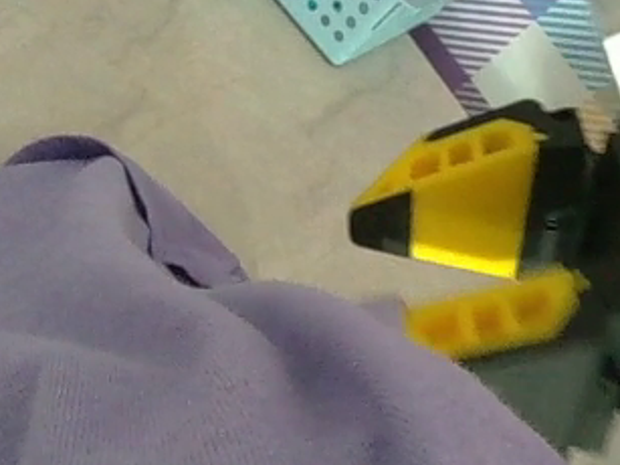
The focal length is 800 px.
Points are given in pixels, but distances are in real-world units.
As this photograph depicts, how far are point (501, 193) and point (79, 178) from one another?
18.9 centimetres

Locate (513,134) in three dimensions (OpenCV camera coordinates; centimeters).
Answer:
(6.4, -3.1, 24.1)

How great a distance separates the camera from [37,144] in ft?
1.223

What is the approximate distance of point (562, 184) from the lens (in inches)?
9.45

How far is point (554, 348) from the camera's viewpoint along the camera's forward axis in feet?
0.600

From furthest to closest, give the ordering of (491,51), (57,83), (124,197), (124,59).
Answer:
(491,51) → (124,59) → (57,83) → (124,197)

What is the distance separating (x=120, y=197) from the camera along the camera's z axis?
1.196ft

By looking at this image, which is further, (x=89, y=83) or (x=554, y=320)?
(x=89, y=83)

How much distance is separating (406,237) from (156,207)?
6.81 inches

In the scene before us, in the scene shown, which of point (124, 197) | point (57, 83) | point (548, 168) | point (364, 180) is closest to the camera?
point (548, 168)

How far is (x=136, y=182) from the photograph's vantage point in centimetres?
38.1

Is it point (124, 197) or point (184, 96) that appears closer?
point (124, 197)

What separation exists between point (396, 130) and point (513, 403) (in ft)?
1.443

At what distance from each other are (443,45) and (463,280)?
303 millimetres

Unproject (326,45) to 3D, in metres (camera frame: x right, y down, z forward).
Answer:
(0.013, -0.140, 0.599)

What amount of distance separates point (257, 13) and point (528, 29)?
0.909 feet

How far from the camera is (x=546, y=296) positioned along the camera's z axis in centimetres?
19.4

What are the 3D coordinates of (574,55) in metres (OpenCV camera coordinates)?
(0.242, -0.163, 0.703)

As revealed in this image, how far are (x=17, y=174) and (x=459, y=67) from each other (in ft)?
1.735

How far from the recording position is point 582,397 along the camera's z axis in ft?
0.643

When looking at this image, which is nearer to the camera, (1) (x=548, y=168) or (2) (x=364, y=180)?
(1) (x=548, y=168)

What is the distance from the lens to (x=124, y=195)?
0.368 m

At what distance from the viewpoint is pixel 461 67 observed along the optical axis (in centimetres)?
77.2
